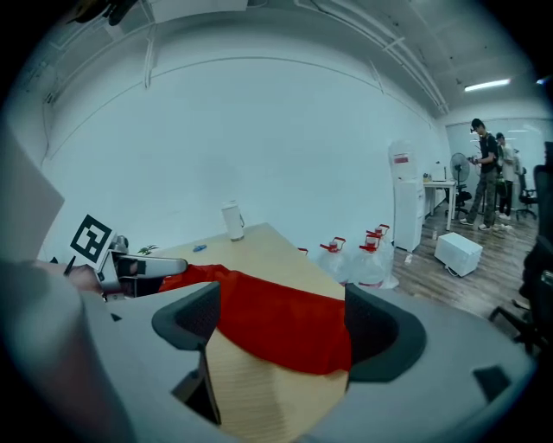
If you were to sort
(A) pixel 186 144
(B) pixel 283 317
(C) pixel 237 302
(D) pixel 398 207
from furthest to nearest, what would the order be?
(D) pixel 398 207, (A) pixel 186 144, (C) pixel 237 302, (B) pixel 283 317

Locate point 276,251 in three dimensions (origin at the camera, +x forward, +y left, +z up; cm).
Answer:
(44.2, 0.4, -10.3)

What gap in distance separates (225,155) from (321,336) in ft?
3.05

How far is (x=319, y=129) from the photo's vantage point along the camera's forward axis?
899 mm

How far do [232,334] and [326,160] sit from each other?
3.727 feet

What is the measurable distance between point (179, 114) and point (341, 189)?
4.470 ft

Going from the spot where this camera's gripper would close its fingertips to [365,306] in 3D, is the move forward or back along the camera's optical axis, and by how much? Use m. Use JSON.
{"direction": "back", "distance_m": 0.053}

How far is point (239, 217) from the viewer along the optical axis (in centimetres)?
63.2

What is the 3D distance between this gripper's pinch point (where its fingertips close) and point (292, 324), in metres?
0.12

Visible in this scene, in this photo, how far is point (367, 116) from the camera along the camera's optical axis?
102.1cm

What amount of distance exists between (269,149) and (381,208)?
1.34 meters

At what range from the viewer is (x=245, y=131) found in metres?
0.76

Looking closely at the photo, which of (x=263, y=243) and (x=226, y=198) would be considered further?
(x=226, y=198)

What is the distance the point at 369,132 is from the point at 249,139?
1.26 meters

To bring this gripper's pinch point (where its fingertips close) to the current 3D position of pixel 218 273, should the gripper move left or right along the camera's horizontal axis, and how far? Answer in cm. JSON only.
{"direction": "left", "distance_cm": 14.4}

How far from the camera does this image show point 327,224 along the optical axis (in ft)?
3.44

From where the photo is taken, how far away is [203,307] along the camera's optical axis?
0.06 m

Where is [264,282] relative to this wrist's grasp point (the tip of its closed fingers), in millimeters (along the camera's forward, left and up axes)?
(167, 20, -83)

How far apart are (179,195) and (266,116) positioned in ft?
2.61

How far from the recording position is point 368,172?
1.11m

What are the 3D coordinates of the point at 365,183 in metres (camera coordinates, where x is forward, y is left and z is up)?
(1.116, -0.861, 0.368)

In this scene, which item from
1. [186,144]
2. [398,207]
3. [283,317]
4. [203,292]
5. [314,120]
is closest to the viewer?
[203,292]

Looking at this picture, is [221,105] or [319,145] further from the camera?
[319,145]

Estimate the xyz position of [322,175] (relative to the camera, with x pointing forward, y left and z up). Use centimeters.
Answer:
(96.8, -35.9, 36.4)

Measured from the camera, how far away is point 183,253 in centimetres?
58.7

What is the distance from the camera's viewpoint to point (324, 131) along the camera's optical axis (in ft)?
3.00

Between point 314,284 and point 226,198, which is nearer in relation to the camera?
point 314,284
